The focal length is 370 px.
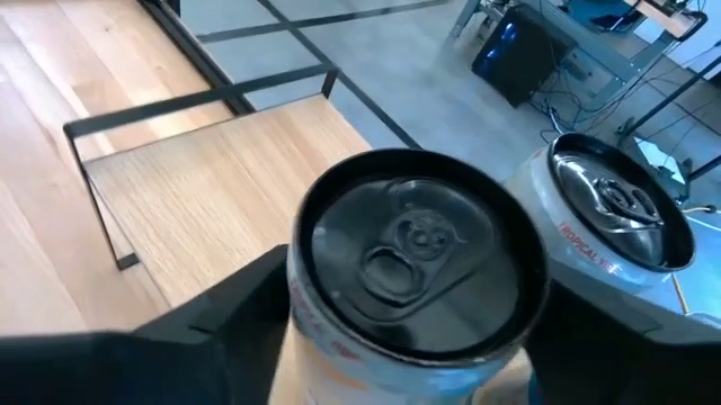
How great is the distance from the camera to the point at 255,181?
0.859 ft

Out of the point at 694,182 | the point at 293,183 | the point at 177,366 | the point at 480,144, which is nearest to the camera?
the point at 177,366

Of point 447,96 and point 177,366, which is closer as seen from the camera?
point 177,366

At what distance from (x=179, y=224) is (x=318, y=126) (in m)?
0.142

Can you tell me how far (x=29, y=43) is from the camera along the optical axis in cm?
43.7

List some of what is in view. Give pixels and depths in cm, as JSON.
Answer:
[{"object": "beverage can", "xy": [310, 326], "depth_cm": 7.6}]

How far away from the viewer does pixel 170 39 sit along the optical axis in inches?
20.65

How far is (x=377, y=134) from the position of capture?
1997 millimetres

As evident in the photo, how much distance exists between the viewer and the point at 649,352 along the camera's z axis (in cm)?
5.7

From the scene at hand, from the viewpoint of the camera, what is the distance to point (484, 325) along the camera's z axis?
0.073m

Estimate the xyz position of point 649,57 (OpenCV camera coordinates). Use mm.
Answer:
(1879, -928, 2326)

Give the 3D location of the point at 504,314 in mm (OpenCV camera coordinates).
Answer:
(30, 23, 75)

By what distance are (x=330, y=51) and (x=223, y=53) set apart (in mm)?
668

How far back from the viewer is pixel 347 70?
88.49 inches

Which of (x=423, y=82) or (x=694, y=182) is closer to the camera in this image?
(x=423, y=82)

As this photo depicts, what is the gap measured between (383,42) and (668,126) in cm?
276.7

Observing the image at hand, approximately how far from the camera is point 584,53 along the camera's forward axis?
2616 millimetres

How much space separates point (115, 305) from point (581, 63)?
3.302 m
